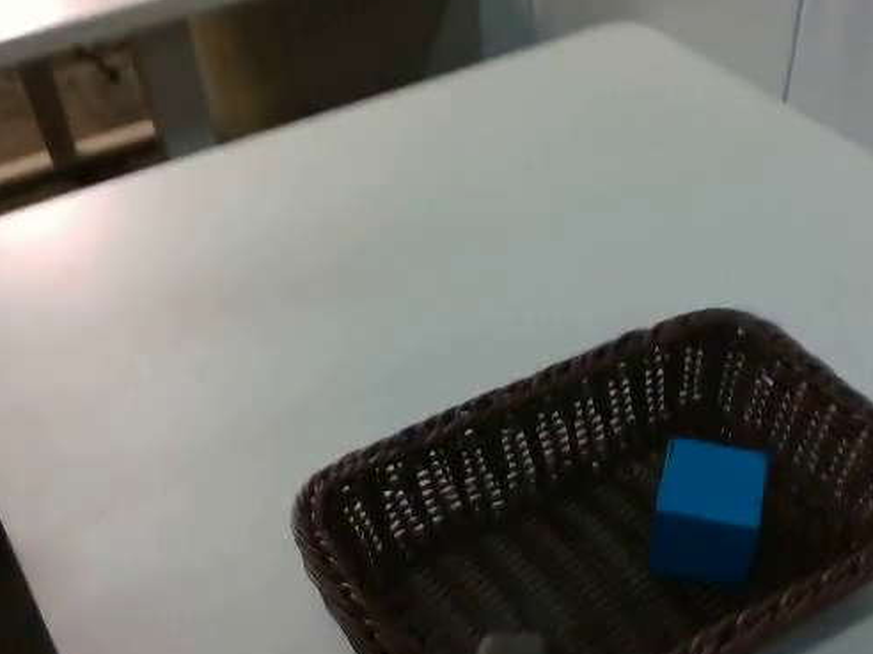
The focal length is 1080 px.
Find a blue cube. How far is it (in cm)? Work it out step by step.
Position in the image: (710, 493)
Opposite edges: (697, 581), (719, 446)
Span in pixels = √((719 − 697)² + (581 − 446)²) = 137 px
Real span ≈ 7.0 cm
Depth = focal length × real span ÷ span in pixels = 1080 × 7.0 ÷ 137 = 55.2 cm
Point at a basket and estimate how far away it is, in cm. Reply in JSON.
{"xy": [497, 516], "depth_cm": 59.0}
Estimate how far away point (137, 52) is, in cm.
112.9
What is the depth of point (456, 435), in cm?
56.3
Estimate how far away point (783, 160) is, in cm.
89.0
